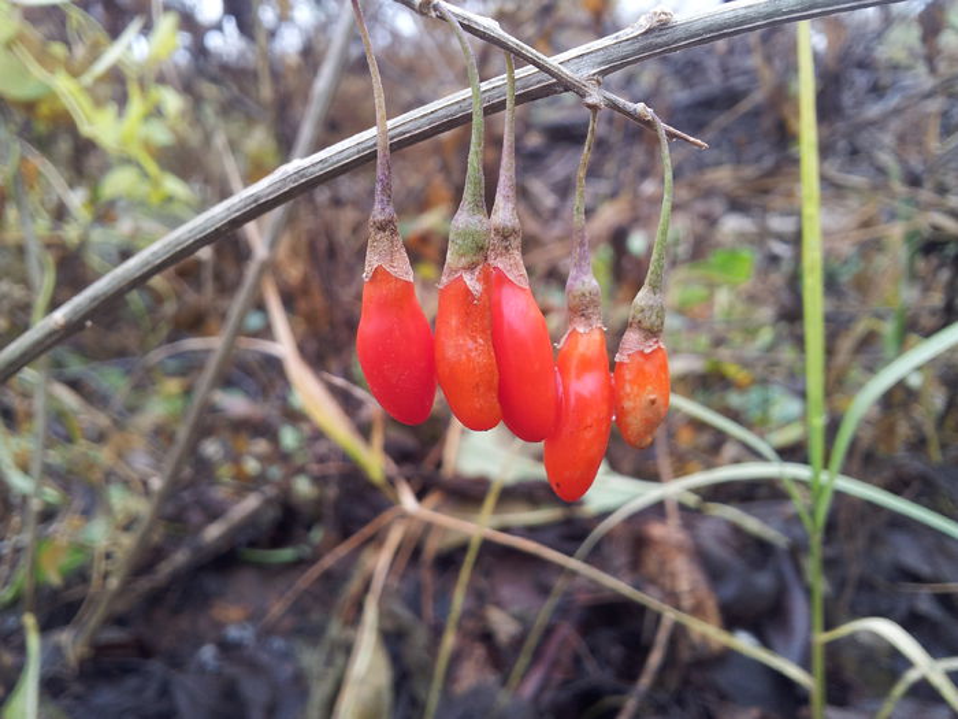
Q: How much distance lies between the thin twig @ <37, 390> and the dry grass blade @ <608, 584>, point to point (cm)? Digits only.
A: 10.0
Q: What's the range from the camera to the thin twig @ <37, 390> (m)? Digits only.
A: 0.165
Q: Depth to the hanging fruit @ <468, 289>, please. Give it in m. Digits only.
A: 0.100
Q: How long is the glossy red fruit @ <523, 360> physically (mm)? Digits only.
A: 18
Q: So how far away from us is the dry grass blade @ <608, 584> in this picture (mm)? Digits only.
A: 175
